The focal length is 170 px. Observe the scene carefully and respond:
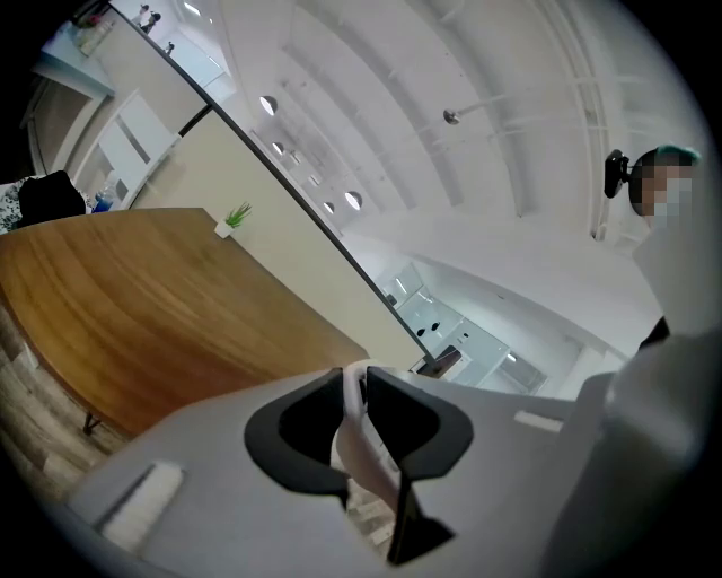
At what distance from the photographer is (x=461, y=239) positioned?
2.663 meters

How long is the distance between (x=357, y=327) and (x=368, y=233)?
468.7 centimetres

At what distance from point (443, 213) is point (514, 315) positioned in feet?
8.444

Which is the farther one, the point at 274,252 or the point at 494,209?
the point at 494,209

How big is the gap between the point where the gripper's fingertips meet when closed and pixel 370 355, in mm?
928

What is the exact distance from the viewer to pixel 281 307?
479 millimetres

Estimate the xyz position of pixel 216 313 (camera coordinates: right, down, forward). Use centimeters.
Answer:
(-25.0, 4.5, 24.2)

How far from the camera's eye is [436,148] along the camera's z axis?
2443 millimetres

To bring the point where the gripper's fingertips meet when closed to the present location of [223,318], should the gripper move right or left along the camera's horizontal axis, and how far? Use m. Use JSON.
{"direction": "left", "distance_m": 0.249}

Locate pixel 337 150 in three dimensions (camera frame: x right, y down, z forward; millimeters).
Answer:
(-638, -3880, 4046)

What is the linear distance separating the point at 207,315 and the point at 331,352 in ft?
1.283

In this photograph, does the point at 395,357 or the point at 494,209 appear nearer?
the point at 395,357

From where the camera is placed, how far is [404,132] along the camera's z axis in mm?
2573

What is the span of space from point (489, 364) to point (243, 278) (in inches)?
159.27

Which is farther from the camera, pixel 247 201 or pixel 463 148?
pixel 463 148

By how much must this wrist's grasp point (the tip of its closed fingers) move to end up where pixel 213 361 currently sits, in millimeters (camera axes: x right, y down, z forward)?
(-207, 48, 68)

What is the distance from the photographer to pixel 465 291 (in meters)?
3.585

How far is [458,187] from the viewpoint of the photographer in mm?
2786

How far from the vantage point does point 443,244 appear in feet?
9.572

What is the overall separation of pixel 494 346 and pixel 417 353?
9.959 ft

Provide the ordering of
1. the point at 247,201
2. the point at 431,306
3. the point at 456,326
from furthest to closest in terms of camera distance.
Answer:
1. the point at 431,306
2. the point at 456,326
3. the point at 247,201

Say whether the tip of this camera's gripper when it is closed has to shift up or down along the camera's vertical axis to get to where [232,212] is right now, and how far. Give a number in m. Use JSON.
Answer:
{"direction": "up", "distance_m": 0.281}

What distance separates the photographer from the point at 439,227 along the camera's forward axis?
323.9 cm

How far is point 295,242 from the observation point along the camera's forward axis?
59.1 centimetres

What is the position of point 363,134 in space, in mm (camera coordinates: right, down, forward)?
(79, -3558, 3183)

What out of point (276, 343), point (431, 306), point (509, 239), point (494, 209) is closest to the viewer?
point (276, 343)

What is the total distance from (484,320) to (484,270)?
6.120ft
